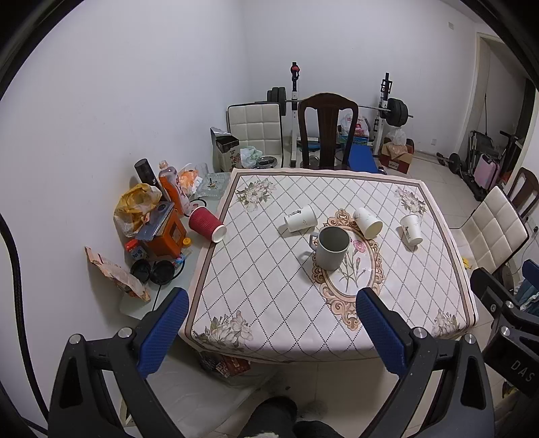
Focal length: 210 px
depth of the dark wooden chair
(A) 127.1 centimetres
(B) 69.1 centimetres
(A)
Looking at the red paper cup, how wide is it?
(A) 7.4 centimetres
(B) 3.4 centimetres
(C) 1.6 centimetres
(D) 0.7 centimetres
(A)
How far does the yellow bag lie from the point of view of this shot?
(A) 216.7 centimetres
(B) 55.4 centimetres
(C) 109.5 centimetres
(B)
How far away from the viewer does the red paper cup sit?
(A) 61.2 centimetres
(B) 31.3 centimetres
(A)
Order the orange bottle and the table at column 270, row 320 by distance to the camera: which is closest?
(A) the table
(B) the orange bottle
(A)
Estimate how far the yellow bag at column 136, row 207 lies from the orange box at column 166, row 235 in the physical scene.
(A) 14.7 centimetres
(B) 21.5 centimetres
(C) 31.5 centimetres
(A)
